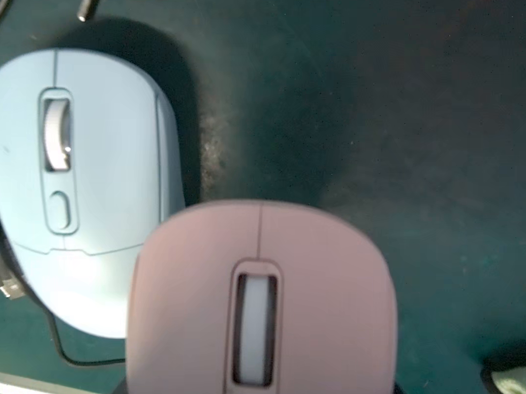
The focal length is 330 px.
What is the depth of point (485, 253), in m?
0.136
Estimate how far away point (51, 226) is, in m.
0.099
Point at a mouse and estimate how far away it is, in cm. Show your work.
Position in the image: (262, 341)
Edges: (126, 352), (395, 352)
Size in the image = 395 - 126 = 269 px
Actual size: about 5.7 cm
Depth = focal length * actual size / size in the image = 330 * 5.7 / 269 = 7.0 cm
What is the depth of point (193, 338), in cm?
6.8
